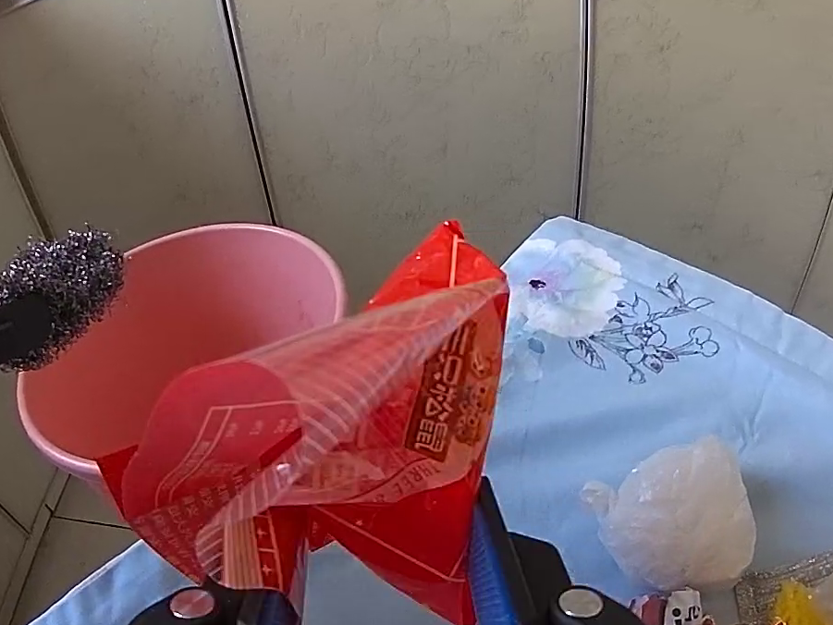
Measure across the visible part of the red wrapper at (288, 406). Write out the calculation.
True span ≈ 6.0 cm
Edge pixels: (162, 393), (489, 427)
Span in the image = √((489 − 162)² + (427 − 393)²) = 329 px
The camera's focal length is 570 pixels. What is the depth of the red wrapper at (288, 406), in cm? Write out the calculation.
Distance = focal length × true span / span in the image = 570 × 6.0 / 329 = 10.4 cm
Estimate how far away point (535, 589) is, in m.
0.082
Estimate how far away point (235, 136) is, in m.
0.654
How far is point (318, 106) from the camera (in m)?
0.621
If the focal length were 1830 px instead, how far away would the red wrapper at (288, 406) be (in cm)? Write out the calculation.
Distance = focal length × true span / span in the image = 1830 × 6.0 / 329 = 33.4 cm
